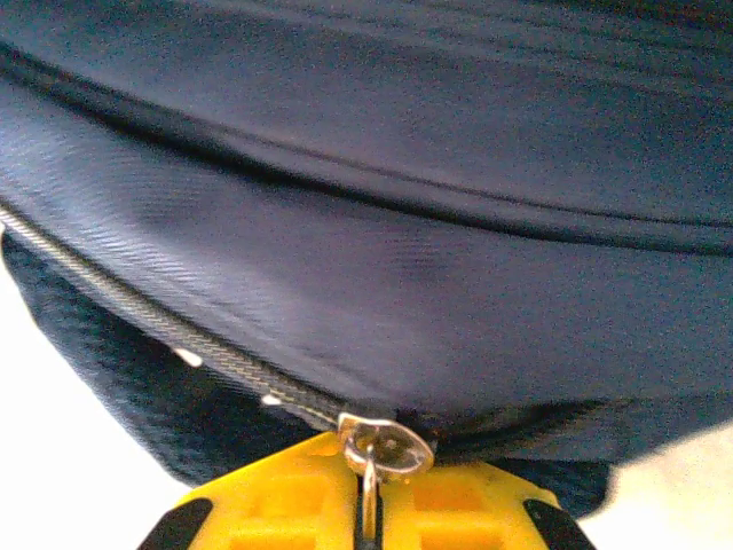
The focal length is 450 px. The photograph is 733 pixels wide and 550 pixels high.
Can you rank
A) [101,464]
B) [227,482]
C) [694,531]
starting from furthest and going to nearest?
[101,464]
[694,531]
[227,482]

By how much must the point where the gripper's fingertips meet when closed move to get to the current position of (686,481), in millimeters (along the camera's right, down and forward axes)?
(91, 22, 34)

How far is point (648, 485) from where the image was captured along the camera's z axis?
129mm

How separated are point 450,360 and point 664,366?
3.6 cm

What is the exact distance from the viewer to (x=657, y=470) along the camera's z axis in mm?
129

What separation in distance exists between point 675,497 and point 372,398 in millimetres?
110

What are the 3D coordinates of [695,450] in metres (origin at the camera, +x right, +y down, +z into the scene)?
(0.094, 0.049, 0.127)

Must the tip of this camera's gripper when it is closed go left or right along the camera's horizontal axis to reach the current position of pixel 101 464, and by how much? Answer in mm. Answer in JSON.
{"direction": "left", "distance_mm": 107}

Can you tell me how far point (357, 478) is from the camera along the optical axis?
2.77 inches

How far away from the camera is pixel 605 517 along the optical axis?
0.432 feet

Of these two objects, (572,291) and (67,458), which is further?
(67,458)

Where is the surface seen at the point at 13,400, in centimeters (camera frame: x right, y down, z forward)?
(-15.1, 5.2, 19.1)

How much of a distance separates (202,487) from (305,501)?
0.62 inches

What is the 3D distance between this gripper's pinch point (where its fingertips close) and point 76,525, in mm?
159

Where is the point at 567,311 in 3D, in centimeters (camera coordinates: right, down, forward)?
(3.4, 0.5, 7.6)

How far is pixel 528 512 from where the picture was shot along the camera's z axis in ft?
0.196

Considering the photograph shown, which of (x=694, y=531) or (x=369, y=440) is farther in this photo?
(x=694, y=531)

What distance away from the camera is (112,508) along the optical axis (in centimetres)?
17.6

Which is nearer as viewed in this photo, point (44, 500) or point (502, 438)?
point (502, 438)

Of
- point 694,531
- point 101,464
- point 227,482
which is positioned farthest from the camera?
point 101,464

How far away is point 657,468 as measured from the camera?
0.423ft

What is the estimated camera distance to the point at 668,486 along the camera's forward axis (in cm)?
12.8

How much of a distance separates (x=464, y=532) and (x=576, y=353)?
0.113ft

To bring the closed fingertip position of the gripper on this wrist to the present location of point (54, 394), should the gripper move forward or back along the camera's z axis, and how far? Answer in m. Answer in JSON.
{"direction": "forward", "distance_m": 0.092}

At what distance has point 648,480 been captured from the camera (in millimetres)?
129

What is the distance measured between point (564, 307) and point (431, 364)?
25 mm
